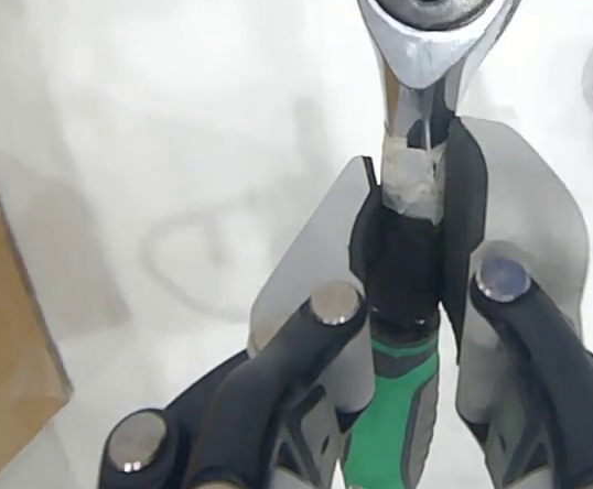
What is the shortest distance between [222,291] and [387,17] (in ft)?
0.659

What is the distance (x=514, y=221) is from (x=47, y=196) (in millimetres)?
241

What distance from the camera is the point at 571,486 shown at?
0.061 metres

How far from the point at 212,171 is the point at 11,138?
94 millimetres

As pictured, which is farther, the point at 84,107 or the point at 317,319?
the point at 84,107

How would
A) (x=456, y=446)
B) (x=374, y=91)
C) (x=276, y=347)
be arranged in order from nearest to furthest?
(x=276, y=347) → (x=374, y=91) → (x=456, y=446)

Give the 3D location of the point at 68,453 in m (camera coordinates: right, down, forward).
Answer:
(-0.116, 0.109, 0.342)

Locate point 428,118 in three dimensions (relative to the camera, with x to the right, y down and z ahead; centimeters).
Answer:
(2.4, -2.2, 9.9)

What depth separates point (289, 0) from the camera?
0.668 feet

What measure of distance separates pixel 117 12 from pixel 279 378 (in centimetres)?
19.6

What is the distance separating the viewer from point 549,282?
0.280 ft

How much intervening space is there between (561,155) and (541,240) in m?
0.129

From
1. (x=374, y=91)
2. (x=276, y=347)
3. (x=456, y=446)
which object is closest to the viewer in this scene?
(x=276, y=347)

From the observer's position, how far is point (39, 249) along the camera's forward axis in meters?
0.294

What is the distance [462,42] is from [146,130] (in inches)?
7.36

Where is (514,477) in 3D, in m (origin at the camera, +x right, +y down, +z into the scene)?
(0.031, 0.035, 0.080)

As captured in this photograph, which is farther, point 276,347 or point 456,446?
point 456,446

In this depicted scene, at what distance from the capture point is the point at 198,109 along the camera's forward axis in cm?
23.6

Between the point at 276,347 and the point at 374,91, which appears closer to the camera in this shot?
the point at 276,347

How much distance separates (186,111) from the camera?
0.238 m

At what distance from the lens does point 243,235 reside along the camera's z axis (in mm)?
257

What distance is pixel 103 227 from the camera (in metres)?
0.277

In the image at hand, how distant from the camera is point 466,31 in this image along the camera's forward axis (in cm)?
8.4
